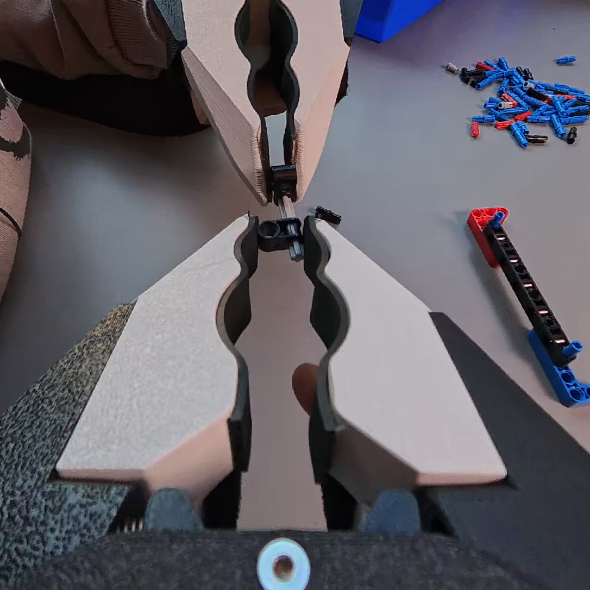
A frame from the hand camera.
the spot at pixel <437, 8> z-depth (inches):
17.2
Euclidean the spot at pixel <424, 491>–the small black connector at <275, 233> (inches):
3.7
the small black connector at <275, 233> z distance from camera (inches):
5.6
